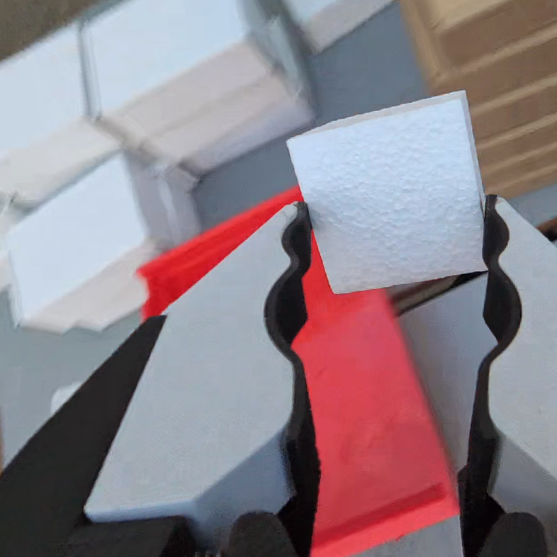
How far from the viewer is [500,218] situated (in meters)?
0.110

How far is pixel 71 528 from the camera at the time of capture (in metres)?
0.070

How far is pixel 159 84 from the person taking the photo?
1.539ft

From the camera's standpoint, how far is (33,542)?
0.070 metres

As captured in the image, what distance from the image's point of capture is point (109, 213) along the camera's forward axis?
541mm

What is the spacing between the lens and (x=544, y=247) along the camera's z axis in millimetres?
99

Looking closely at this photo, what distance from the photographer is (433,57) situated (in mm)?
288

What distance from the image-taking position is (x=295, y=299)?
0.354 ft
